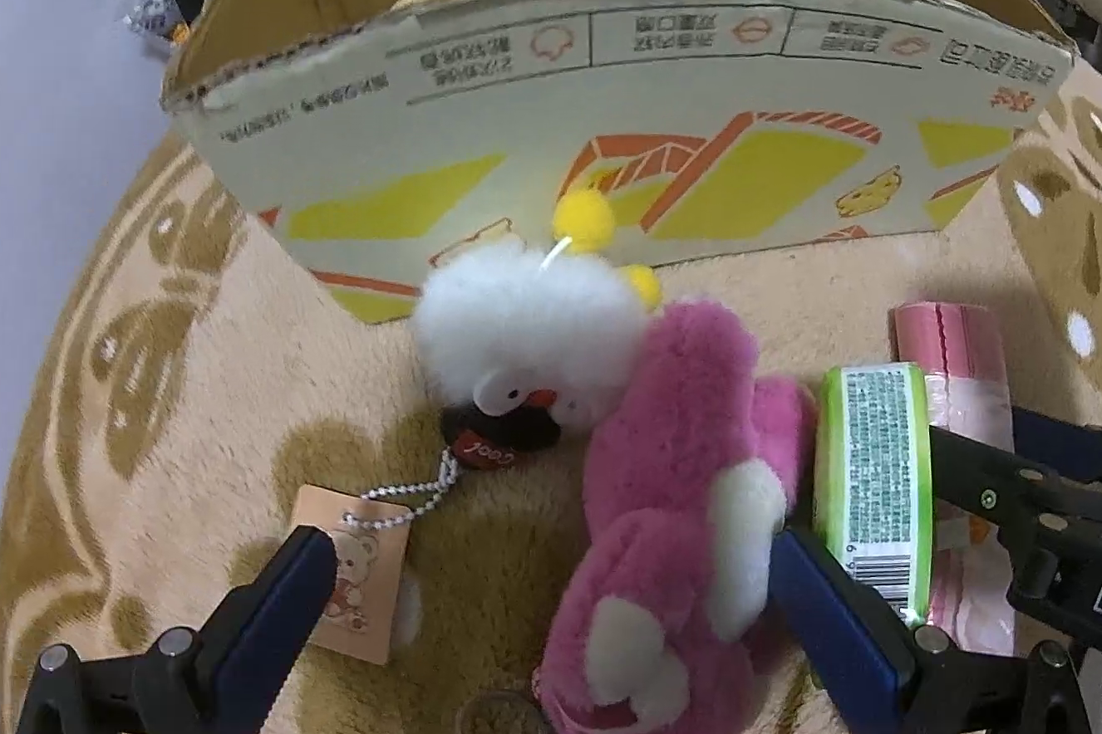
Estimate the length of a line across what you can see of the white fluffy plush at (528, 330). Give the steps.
True size ≈ 5.4 cm
Edges: (415, 310), (638, 350)
Size in the image = sqrt((638 - 415)^2 + (350 - 310)^2) = 227 px
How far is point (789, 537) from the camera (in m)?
0.095
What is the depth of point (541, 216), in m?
0.129
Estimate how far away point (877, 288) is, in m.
0.158
